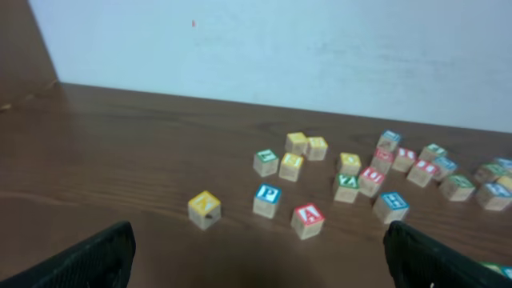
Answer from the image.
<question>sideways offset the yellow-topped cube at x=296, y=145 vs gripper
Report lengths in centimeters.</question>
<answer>right: 6.8 cm</answer>
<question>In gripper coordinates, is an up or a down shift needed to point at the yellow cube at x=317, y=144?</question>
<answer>down</answer>
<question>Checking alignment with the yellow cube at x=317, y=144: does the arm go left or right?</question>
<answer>right</answer>
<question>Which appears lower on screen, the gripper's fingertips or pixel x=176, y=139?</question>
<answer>the gripper's fingertips</answer>
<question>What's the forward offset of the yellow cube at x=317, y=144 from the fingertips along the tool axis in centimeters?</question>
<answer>~34.1 cm</answer>
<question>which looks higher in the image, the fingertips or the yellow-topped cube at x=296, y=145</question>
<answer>the yellow-topped cube at x=296, y=145</answer>
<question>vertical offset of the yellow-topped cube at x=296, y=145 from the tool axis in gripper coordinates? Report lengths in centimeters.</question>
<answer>down: 13.2 cm</answer>
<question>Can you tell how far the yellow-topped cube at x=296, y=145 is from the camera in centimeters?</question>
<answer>~46.0 cm</answer>
